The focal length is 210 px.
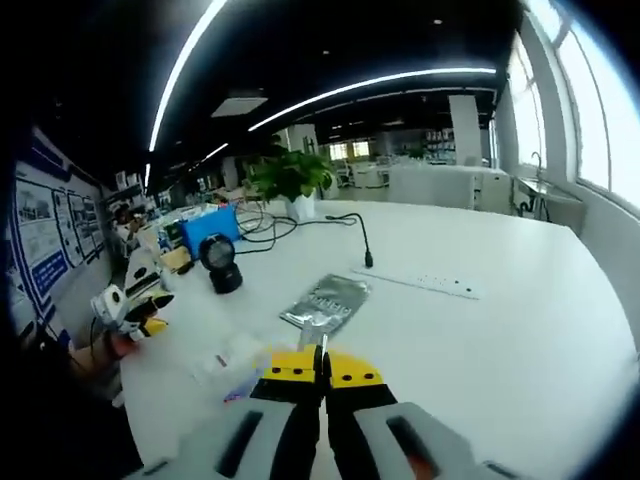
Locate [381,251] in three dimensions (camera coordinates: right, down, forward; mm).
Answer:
(127, 11, 543)

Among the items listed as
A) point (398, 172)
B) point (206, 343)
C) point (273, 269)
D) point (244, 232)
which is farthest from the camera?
point (398, 172)

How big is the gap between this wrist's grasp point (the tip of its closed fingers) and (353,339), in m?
0.186

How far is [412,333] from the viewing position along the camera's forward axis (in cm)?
28.2

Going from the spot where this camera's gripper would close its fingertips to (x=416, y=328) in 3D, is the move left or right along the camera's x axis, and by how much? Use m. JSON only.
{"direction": "right", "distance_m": 0.116}

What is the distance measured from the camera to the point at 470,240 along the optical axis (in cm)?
51.2

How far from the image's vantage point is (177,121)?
2.905 metres

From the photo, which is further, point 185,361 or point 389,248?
point 389,248

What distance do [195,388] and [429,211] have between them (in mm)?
918

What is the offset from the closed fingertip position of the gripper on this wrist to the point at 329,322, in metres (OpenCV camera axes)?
(-0.016, 0.067, 0.203)

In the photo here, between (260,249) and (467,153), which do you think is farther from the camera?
(467,153)

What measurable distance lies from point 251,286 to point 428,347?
39.7 centimetres

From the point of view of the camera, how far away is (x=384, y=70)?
268.9 centimetres

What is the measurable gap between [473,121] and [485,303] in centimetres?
504.9

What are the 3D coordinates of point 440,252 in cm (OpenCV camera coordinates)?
(27.0, 1.3, 48.4)

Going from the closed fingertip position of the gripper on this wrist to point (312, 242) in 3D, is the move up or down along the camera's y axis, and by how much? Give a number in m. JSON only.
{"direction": "up", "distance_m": 0.071}

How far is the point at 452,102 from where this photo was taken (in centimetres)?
336.9

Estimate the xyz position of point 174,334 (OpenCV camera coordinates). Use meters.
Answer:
(-0.333, 0.183, 0.327)

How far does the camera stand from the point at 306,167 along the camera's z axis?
79.9cm

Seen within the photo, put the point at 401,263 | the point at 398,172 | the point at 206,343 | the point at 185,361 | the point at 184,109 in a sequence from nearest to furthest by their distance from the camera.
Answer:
the point at 185,361 → the point at 206,343 → the point at 401,263 → the point at 398,172 → the point at 184,109

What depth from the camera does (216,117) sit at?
3.526 meters

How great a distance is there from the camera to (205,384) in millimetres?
224

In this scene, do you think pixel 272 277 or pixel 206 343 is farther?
pixel 272 277

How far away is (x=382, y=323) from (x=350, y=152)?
592.8 centimetres

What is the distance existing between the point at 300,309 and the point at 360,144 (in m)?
5.874

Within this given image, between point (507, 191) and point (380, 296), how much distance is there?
257.1 cm

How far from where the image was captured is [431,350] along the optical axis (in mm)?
244
